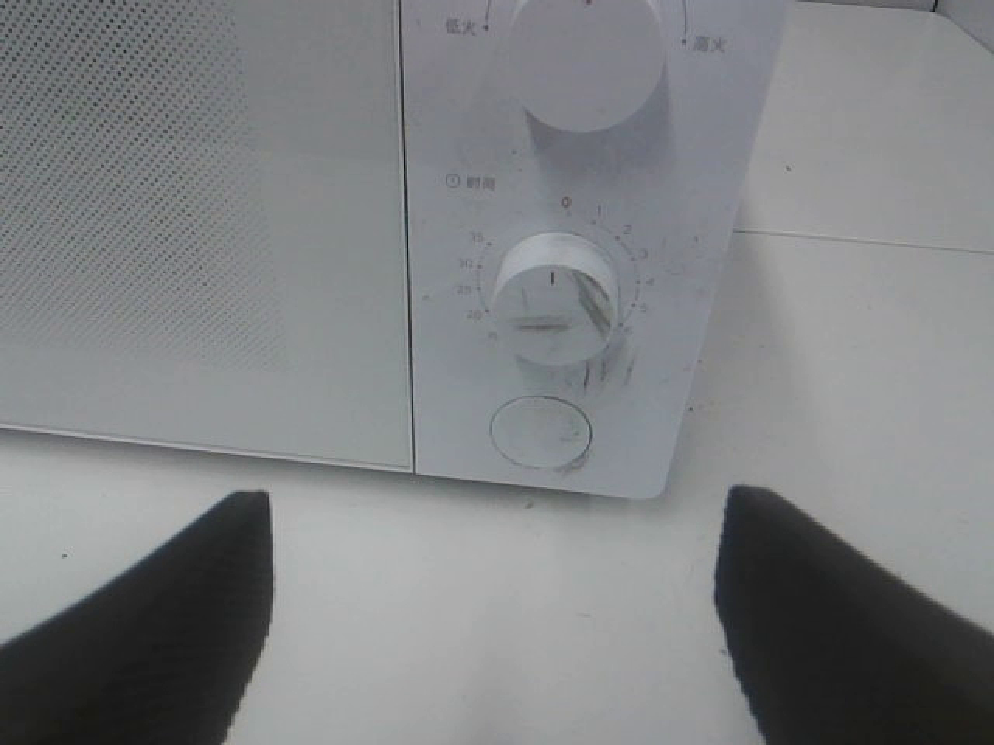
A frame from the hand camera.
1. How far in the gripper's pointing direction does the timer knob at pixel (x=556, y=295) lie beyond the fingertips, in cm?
about 11 cm
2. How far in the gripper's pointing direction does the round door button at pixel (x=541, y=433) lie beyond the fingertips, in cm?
about 14 cm
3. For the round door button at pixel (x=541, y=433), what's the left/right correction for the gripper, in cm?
2 cm right
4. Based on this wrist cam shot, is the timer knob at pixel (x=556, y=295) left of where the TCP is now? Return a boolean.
false
